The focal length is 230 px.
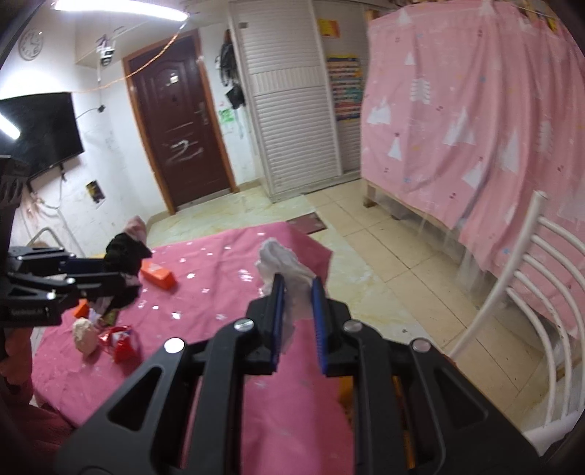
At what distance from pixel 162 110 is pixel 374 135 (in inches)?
86.01

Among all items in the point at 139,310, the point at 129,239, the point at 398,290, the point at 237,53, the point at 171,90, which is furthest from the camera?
the point at 171,90

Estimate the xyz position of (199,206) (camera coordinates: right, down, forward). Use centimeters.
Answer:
(-115.0, -28.0, 247.9)

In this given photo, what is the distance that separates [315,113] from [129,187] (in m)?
2.15

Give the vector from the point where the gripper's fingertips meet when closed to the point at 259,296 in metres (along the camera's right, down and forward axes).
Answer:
(-0.048, 0.045, 0.142)

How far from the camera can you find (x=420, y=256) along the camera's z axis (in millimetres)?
1256

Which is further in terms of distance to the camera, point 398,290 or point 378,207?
point 378,207

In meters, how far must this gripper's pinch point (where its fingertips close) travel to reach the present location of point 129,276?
0.14

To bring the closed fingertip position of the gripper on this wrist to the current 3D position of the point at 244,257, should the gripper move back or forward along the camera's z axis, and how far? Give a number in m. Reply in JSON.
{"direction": "forward", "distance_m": 0.209}

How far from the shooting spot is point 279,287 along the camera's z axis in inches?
4.13

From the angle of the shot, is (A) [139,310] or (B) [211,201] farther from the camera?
(B) [211,201]

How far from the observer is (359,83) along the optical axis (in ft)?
6.09

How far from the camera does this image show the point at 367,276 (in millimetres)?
1235

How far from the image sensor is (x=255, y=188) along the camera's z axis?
2.61m

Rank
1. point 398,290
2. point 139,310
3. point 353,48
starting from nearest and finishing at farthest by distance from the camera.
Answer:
point 139,310
point 398,290
point 353,48

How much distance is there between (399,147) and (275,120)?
1.09 metres

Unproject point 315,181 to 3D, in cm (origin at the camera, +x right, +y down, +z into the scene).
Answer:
(19.2, -49.8, 221.7)

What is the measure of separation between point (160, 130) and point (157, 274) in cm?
245.8

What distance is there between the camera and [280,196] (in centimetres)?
217.5

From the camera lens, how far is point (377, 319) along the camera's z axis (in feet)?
3.25

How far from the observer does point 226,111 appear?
2126 mm

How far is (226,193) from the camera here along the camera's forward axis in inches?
103.45

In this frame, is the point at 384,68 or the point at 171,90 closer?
the point at 384,68

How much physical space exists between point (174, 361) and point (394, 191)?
5.014 feet

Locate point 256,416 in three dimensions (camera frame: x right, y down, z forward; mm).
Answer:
(-35, 164, 146)

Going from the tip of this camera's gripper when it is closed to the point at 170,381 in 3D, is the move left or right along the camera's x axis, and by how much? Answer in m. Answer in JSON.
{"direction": "left", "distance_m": 0.039}

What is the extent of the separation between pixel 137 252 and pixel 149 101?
263.2 centimetres
